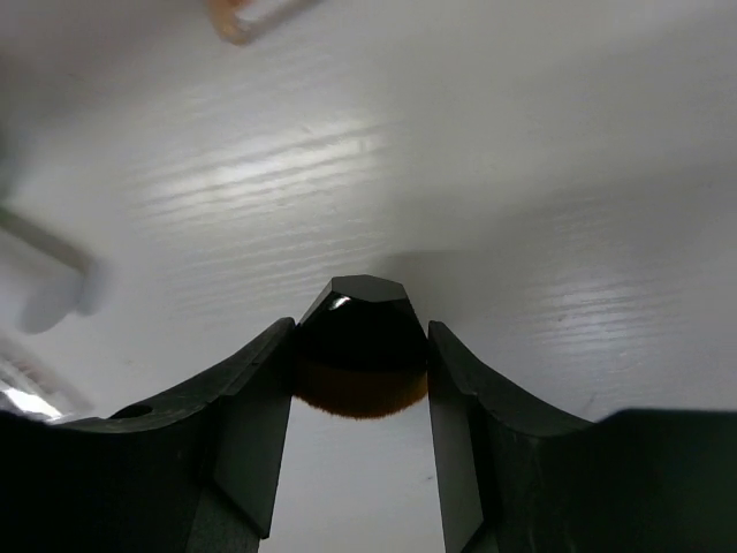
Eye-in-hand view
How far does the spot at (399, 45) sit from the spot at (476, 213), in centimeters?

6.1 centimeters or so.

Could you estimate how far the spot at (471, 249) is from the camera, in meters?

The spot at (471, 249) sits about 0.161 meters away.

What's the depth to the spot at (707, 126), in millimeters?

About 138 millimeters from the camera.

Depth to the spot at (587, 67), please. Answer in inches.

Maybe 5.5 inches.

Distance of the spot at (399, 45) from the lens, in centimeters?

The camera is 14.6 centimeters from the spot at (399, 45).

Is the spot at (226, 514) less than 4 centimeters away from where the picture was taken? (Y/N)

N

